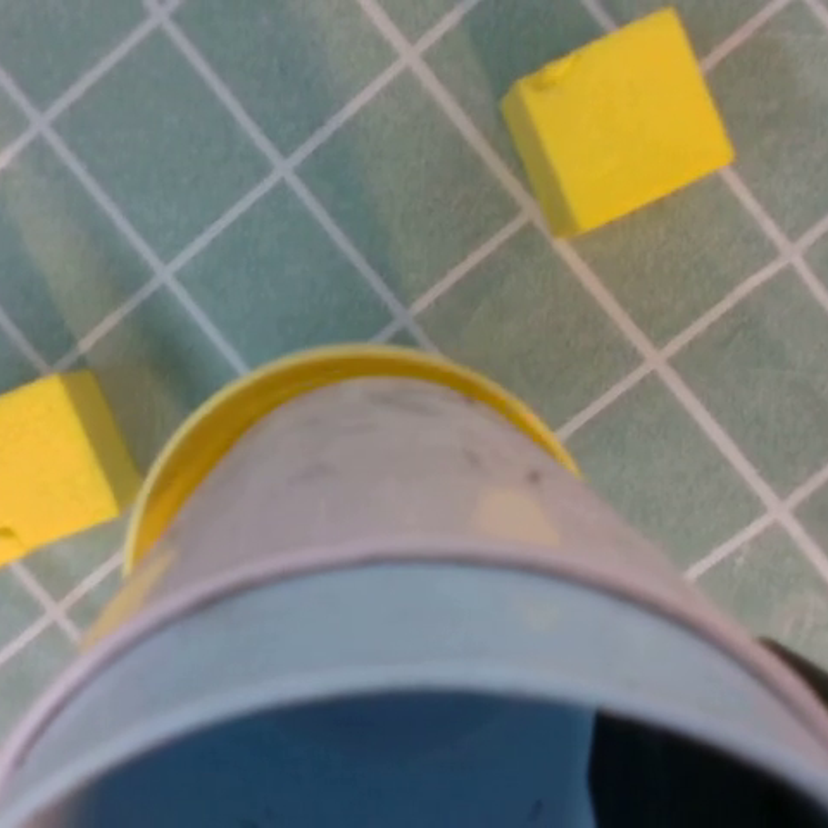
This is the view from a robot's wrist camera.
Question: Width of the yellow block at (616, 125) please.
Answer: Looks like 4.0 cm.

